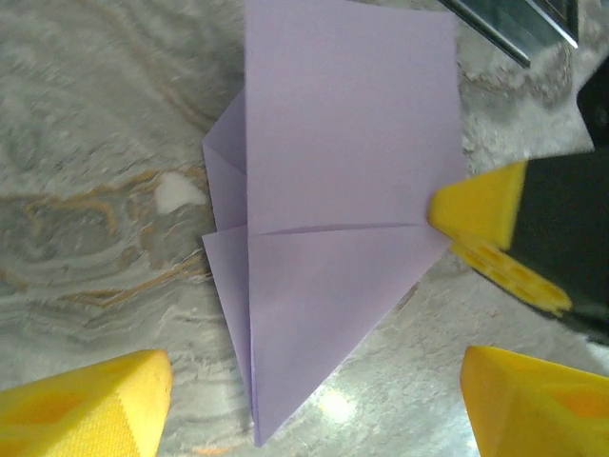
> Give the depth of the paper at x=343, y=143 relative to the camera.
about 5.8 inches
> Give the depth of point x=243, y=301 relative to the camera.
about 6.9 inches
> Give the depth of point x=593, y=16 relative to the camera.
about 17.7 inches
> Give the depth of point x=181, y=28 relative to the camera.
about 6.9 inches
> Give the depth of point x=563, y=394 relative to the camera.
about 2.7 inches
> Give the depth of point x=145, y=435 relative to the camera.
about 3.2 inches
